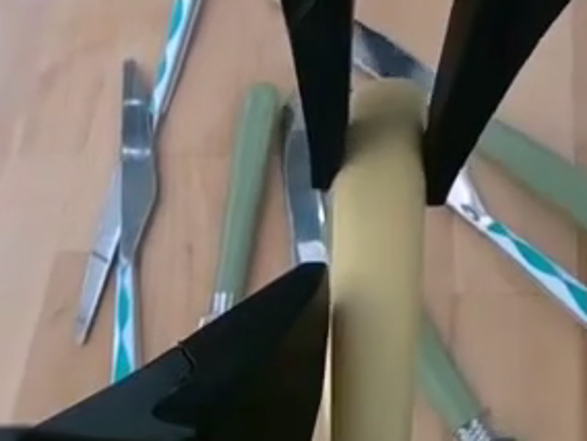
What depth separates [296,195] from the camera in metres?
0.287

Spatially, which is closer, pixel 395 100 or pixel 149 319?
pixel 395 100

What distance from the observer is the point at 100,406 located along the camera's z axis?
66 millimetres

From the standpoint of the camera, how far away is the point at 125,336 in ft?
0.967

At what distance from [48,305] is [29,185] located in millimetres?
68

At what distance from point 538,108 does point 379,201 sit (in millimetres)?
168

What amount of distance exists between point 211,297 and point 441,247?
0.097m

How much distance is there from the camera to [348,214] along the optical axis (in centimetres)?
12.3

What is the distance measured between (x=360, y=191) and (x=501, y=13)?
4.0 centimetres

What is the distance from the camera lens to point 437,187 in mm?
131

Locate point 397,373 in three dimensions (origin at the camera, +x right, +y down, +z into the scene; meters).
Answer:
(0.018, 0.026, 0.112)

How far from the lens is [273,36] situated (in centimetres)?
33.0

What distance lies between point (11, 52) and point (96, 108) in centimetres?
8.1

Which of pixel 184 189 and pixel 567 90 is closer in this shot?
pixel 567 90

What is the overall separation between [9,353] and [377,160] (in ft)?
0.815

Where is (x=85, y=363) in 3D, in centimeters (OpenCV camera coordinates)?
(-8.6, 6.0, 30.2)

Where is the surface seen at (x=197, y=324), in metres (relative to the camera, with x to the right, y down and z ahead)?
(-0.038, 0.042, 0.286)

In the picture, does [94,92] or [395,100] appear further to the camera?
[94,92]

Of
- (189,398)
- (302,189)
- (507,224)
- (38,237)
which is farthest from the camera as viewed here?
(38,237)

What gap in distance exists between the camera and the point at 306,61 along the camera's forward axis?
0.386ft

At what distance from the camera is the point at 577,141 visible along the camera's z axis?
0.249 meters

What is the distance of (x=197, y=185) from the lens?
314 millimetres

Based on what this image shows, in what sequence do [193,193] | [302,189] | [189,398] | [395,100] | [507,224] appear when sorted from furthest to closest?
[193,193]
[302,189]
[507,224]
[395,100]
[189,398]
